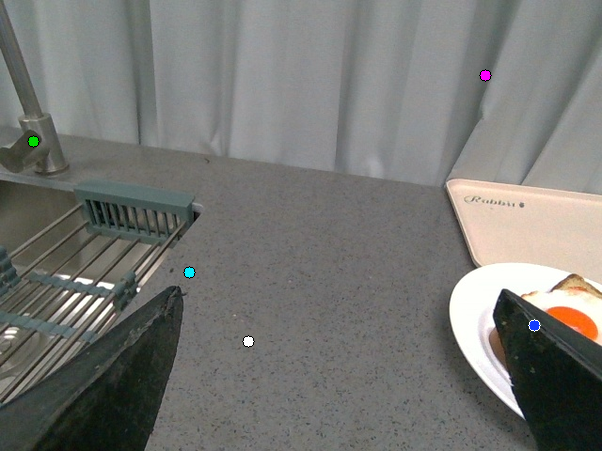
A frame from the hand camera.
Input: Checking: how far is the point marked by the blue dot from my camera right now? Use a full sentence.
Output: The point marked by the blue dot lies at roughly 82 millimetres from the camera.
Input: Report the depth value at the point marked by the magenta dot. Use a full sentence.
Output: The distance from the camera to the point marked by the magenta dot is 575 millimetres.
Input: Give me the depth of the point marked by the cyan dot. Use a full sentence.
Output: The depth of the point marked by the cyan dot is 453 millimetres.
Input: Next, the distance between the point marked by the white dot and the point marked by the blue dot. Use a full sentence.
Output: The Euclidean distance from the point marked by the white dot to the point marked by the blue dot measures 315 millimetres.
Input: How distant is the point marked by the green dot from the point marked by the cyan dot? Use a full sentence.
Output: Measured point to point, the point marked by the cyan dot and the point marked by the green dot are 381 millimetres apart.
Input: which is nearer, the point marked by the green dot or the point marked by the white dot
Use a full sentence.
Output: Between the point marked by the green dot and the point marked by the white dot, the one that comes first in depth is the point marked by the white dot.
